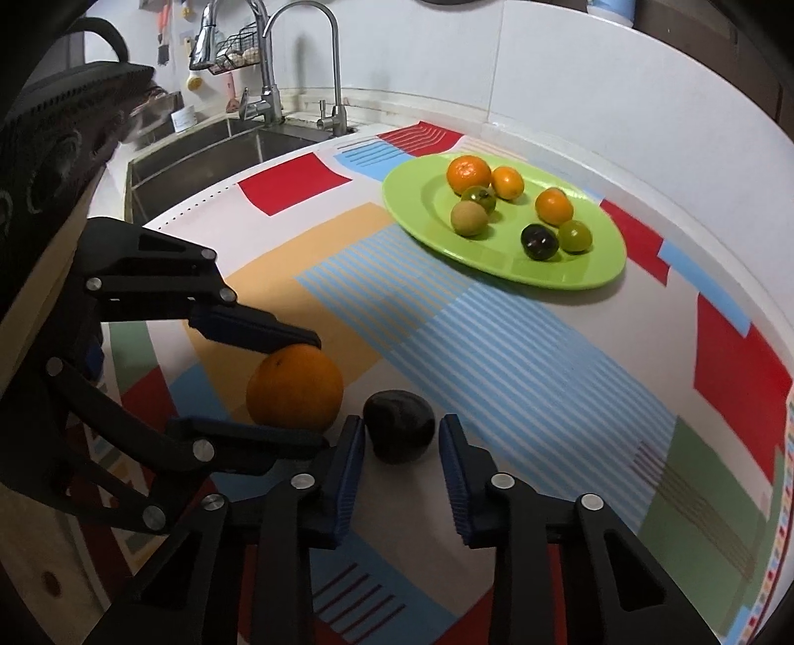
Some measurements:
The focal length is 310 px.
In this image, the depth of the green plate is roughly 0.236 m.
The span of the dark round fruit from edge to edge is 0.026 m.
Out of the dark round fruit and the steel sink, the one further from the camera is the steel sink.
